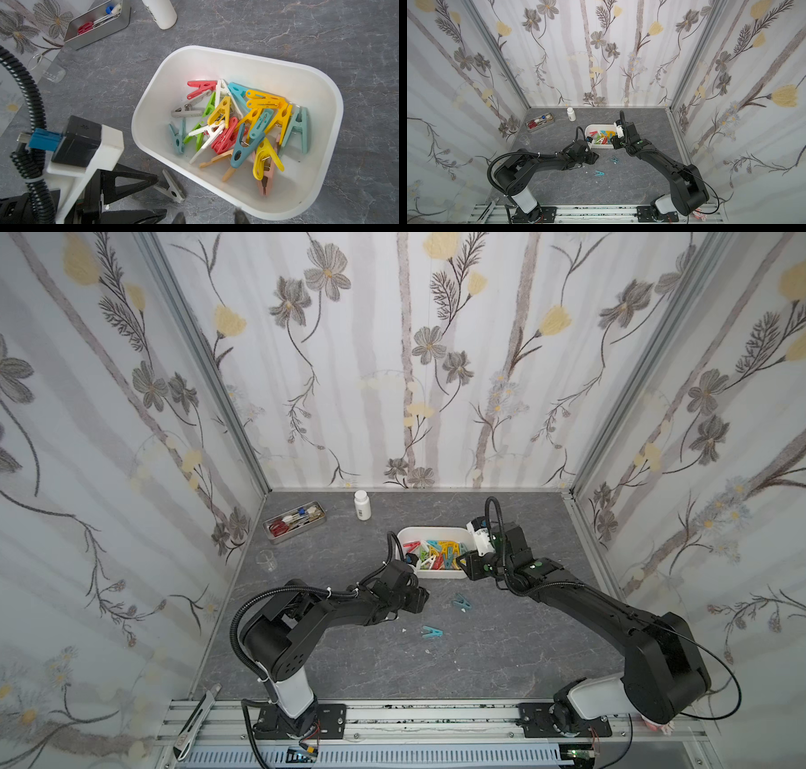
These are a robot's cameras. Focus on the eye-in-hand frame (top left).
Move the jaws to point at the box seen at (x=260, y=70): how far each way?
Answer: right: 70 millimetres, up: 57 millimetres
How far is the box seen at (x=260, y=70) in front of your fingers, counting only the gripper's forward direction?
Answer: 168 millimetres
